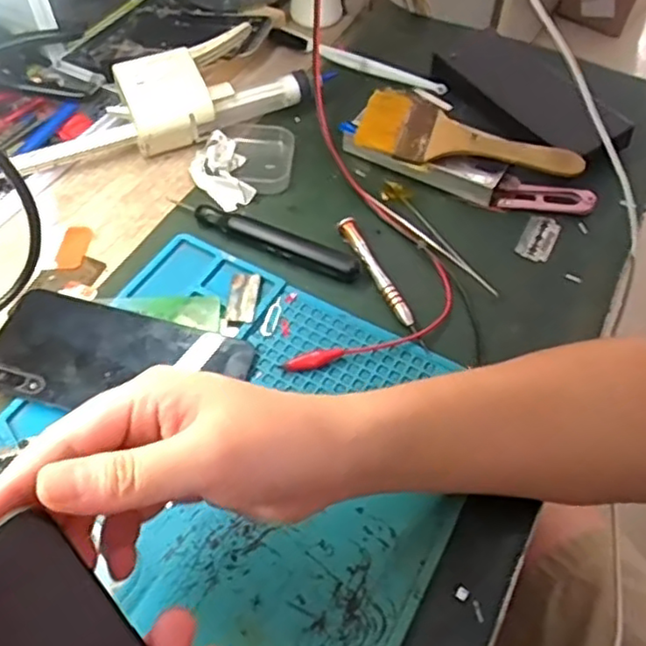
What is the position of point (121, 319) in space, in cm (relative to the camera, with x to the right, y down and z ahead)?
(-12.7, -0.2, 42.4)

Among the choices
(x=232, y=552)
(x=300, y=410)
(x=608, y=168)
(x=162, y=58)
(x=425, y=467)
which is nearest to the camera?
(x=300, y=410)

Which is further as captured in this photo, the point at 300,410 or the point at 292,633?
the point at 292,633

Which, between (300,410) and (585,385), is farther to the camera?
(585,385)

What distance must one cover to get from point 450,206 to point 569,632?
0.356 m

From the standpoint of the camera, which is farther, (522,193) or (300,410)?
(522,193)

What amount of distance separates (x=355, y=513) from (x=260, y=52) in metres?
0.431

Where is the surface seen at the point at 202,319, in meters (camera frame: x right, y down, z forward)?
(-0.077, -0.003, 0.430)

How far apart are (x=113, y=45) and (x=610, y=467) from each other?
20.86 inches

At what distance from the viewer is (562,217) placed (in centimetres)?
48.4

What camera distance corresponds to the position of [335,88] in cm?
58.7

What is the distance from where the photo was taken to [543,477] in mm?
331

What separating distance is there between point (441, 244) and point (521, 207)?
0.244 feet

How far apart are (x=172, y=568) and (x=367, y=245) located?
0.775 feet

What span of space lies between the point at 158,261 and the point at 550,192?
0.286 m

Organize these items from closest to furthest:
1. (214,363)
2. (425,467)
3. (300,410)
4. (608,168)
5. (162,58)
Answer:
(300,410), (425,467), (214,363), (608,168), (162,58)

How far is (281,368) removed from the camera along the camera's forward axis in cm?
41.1

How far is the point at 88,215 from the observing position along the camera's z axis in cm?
48.8

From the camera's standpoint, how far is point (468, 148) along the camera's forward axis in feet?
1.594

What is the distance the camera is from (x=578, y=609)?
0.564m

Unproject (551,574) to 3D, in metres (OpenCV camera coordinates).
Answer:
(0.195, 0.214, 0.587)

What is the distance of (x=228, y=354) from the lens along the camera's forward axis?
413mm

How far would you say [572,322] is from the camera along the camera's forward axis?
17.32 inches
